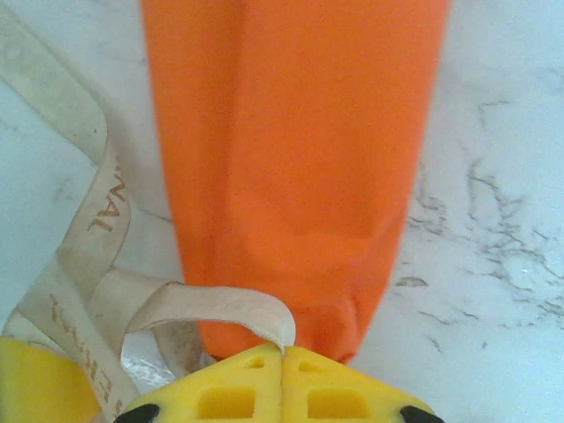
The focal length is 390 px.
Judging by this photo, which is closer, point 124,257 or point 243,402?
point 243,402

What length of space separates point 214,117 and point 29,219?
0.10 meters

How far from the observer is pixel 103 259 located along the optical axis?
0.17 meters

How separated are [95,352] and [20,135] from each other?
10.7 cm

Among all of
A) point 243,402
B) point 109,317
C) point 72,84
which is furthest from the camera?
point 72,84

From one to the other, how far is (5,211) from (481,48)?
0.752ft

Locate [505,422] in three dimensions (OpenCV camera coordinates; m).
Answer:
(0.111, 0.105, 0.192)

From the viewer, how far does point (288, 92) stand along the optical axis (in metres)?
0.15

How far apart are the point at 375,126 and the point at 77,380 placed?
0.14 meters

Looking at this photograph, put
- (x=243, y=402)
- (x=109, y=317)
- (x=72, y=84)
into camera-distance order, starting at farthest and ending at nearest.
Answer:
(x=72, y=84) → (x=109, y=317) → (x=243, y=402)

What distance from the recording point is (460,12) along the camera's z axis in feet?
0.57

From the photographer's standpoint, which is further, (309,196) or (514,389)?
(514,389)

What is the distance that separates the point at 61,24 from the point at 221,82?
7.8 centimetres

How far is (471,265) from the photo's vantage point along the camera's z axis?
0.18m

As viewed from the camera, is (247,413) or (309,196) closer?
(247,413)

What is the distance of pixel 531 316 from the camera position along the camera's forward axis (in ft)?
0.61

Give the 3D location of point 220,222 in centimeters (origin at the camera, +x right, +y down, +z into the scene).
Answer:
(-2.5, 0.4, 15.9)

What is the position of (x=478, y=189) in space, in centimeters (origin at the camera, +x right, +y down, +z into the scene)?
(9.1, -1.0, 18.1)

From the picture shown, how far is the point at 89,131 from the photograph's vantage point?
0.565ft

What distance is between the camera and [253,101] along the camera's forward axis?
0.15 meters

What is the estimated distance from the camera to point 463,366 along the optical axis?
7.43 inches

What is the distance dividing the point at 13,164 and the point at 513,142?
0.23 m

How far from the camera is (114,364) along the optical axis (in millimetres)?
131
